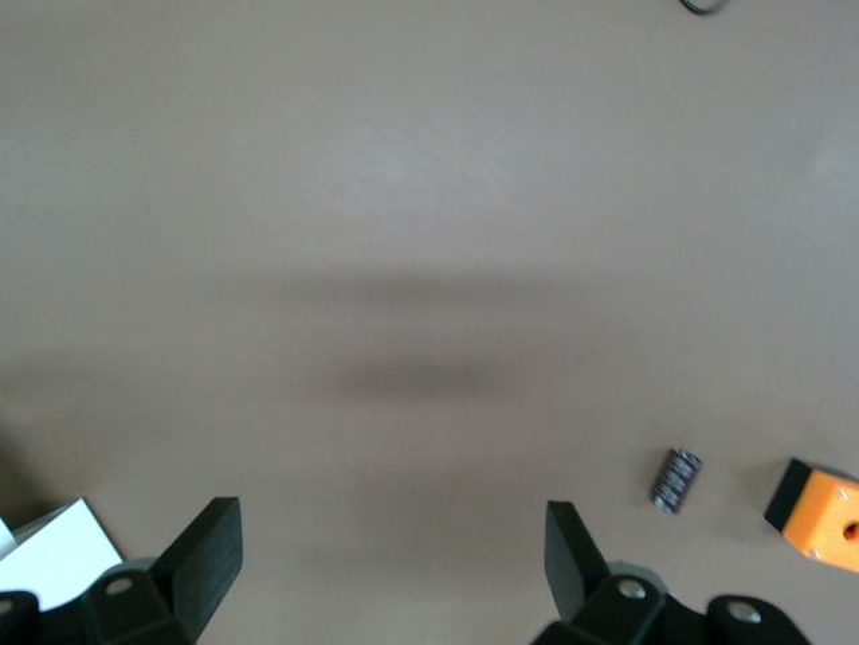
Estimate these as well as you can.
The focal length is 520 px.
How far does the small black cylinder extend at its longest? Roughly is fine. Answer in a sentence.
Along its longest axis, the small black cylinder measures 65 mm.
